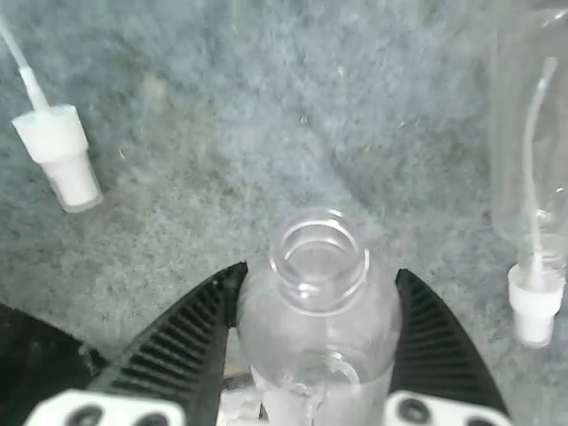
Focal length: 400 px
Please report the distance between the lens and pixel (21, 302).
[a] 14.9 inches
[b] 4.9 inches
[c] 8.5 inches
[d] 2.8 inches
[c]
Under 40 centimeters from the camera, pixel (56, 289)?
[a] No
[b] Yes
[b]
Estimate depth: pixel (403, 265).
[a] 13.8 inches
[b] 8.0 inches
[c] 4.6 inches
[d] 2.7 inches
[b]
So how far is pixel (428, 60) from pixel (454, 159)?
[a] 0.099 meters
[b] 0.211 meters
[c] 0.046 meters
[c]
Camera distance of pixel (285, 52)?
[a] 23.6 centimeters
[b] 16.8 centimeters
[b]
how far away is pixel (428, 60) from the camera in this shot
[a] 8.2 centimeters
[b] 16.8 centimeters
[b]
